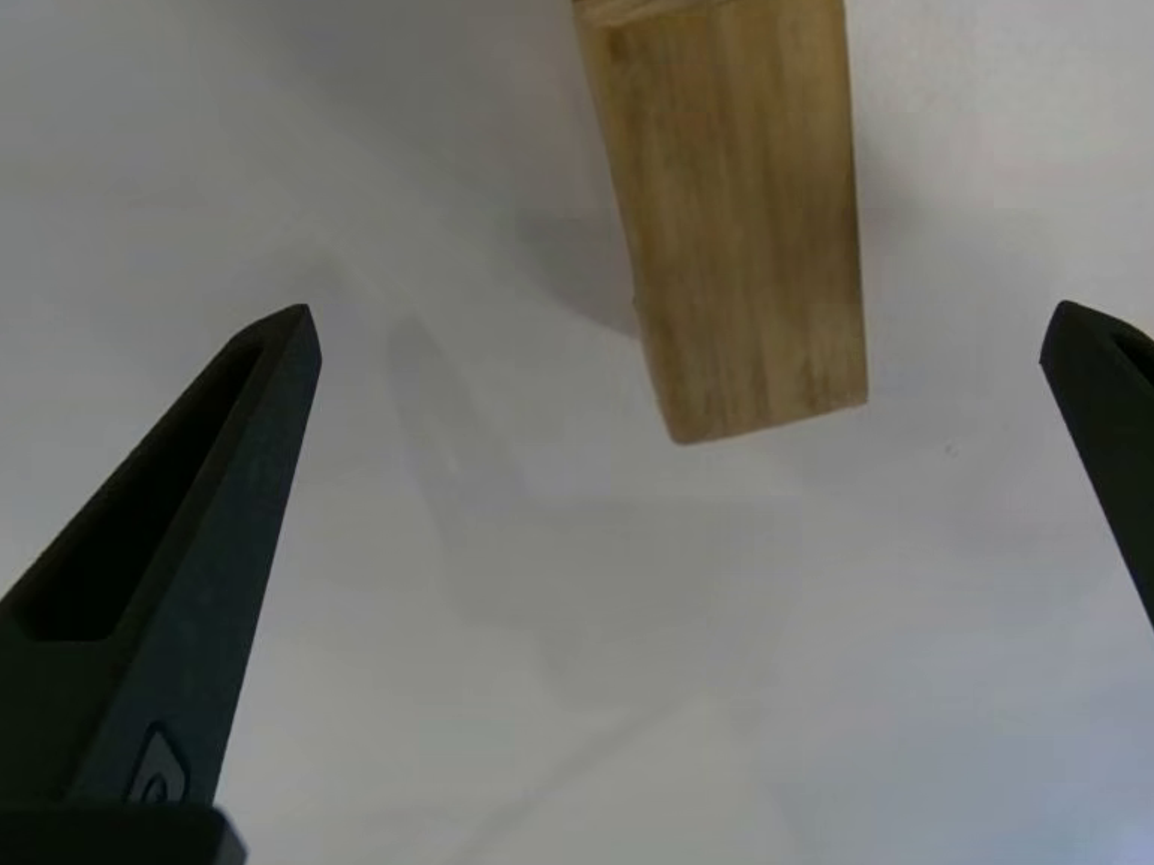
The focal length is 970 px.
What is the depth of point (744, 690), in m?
0.216
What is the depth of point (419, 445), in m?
0.168
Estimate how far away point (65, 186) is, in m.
0.136
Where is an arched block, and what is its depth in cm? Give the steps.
Position in the image: (728, 193)
Endpoints: (620, 212), (853, 162)
Size in the image = √((853 − 620)² + (212 − 162)²) = 238 px
Actual size ≈ 2.9 cm
Depth = focal length × actual size / size in the image = 970 × 2.9 / 238 = 11.8 cm
